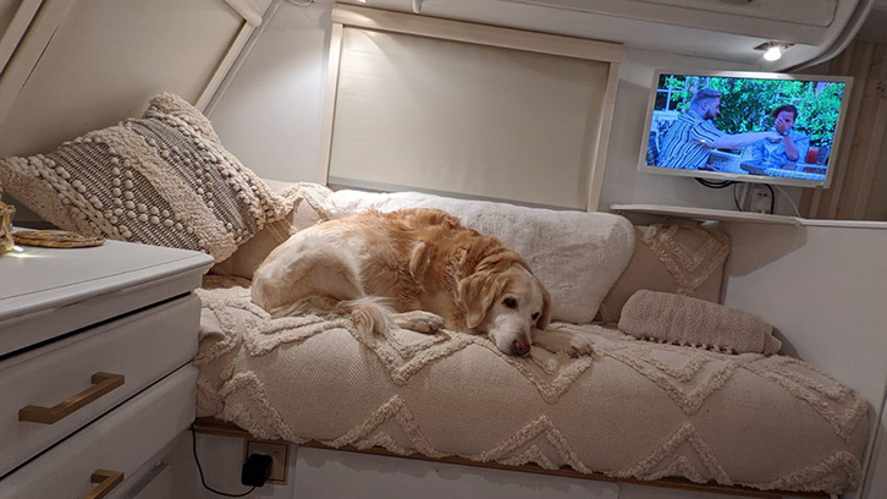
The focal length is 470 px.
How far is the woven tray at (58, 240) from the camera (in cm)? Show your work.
Opposite edges: (12, 239), (104, 239)
Physical size ≈ 21.2 cm
Size in pixels = 104 - 12 = 92 px
Distance = focal length · physical size / size in pixels = 470 · 21.2 / 92 = 108.3 cm
